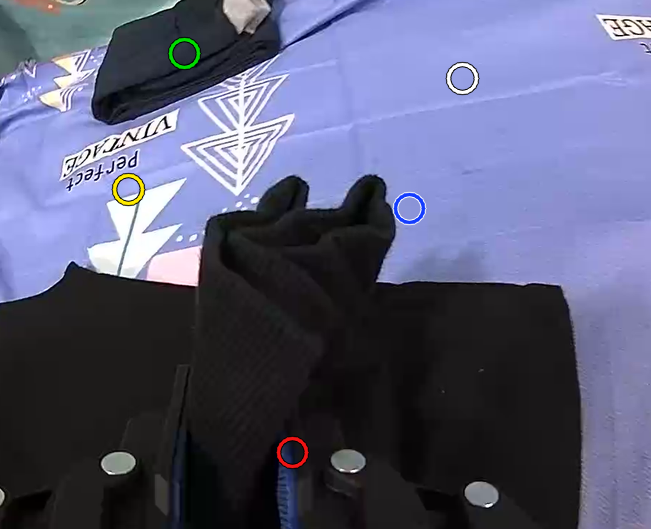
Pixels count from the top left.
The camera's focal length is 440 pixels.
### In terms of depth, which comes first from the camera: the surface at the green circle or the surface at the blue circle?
the surface at the blue circle

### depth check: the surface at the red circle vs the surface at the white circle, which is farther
the surface at the white circle

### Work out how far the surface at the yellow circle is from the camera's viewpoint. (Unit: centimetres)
about 38.3 cm

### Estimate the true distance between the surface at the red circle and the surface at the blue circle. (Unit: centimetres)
about 22.1 cm

